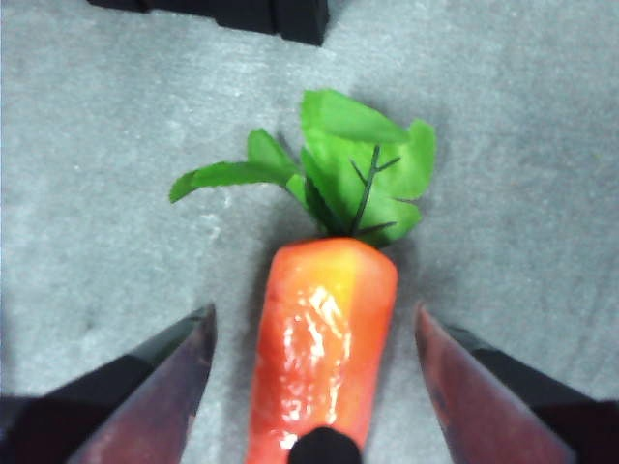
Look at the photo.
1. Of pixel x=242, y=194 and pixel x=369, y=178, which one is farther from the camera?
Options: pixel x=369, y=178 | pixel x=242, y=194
pixel x=242, y=194
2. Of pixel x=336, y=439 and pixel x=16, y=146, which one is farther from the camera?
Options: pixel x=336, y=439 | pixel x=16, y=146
pixel x=16, y=146
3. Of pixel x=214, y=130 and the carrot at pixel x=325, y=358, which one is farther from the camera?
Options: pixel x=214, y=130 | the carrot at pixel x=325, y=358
pixel x=214, y=130
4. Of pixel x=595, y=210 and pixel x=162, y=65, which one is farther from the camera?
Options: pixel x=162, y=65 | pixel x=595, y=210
pixel x=162, y=65
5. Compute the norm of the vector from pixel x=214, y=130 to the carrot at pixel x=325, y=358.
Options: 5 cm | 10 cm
10 cm
